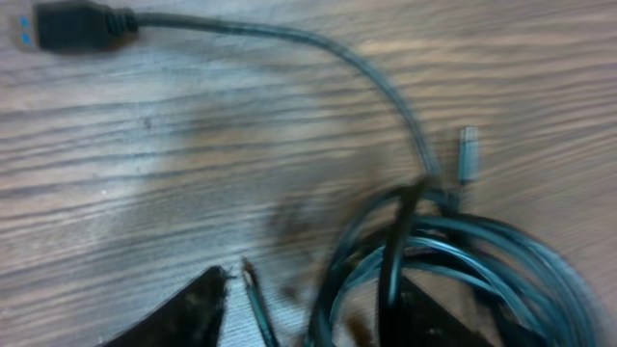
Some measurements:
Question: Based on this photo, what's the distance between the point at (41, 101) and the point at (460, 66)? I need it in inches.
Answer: Best guess: 8.0 in.

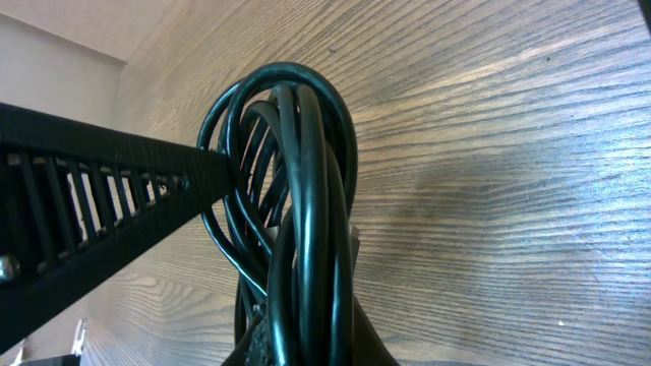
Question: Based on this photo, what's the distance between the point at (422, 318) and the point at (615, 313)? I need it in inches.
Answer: Best guess: 3.6 in.

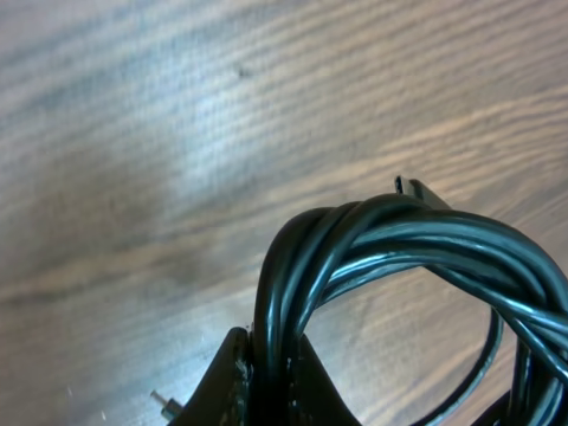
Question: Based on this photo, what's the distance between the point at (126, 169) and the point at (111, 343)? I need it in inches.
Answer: Best guess: 3.6 in.

